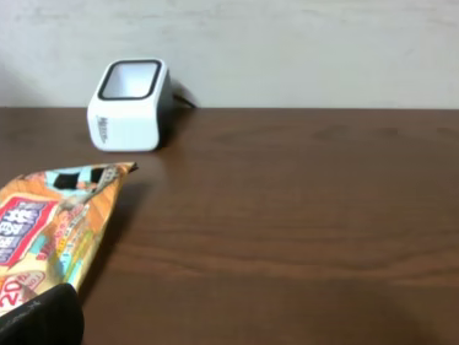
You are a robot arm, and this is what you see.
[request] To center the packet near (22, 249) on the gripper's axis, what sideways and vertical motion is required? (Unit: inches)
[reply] 7.6 inches to the left, then 4.3 inches down
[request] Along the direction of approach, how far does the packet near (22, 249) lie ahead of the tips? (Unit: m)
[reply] about 0.175 metres
